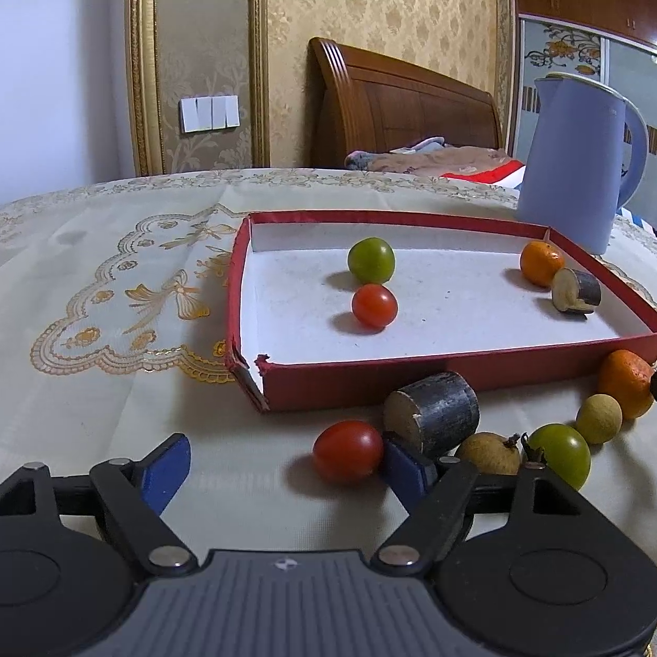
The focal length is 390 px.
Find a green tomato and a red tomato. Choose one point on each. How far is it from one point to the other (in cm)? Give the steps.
Green tomato: pixel (371, 260), depth ≈ 26.3 cm
Red tomato: pixel (348, 448), depth ≈ 13.3 cm
Difference in the image plane ≈ 10.3 cm
Depth difference = 26.3 - 13.3 = 13.0 cm
Distance = sqrt(difference in the image plane^2 + depth difference^2) = sqrt(10.3^2 + 13.0^2) = 16.6 cm
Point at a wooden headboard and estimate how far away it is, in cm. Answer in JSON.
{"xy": [383, 102], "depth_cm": 120.1}
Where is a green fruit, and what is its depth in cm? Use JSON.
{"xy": [563, 446], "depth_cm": 12.6}
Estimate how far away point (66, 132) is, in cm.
69.9
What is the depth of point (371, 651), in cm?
3.9
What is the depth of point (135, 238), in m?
0.362
